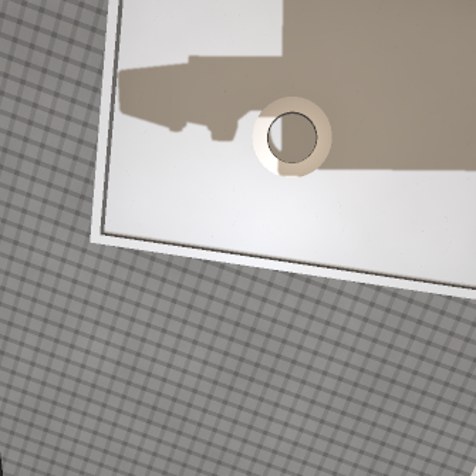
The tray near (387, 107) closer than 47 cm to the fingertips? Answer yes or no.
yes

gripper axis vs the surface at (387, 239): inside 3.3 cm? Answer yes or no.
no

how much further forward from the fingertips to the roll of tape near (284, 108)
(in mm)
approx. 266 mm

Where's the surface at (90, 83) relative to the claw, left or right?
left

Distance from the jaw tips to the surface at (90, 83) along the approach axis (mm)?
approx. 293 mm

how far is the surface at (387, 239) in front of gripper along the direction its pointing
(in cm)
approx. 28.0 cm

